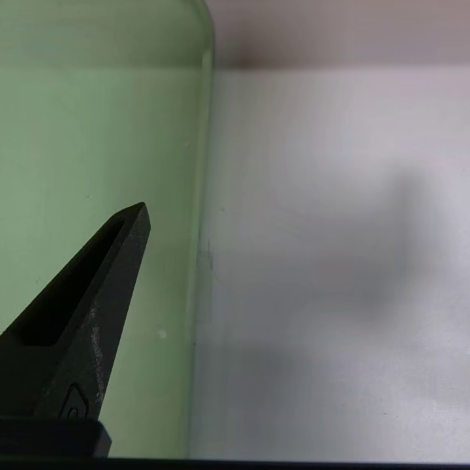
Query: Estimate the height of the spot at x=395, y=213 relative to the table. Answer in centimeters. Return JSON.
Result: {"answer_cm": 0.0}
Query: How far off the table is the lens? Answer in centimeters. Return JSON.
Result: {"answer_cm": 18.5}
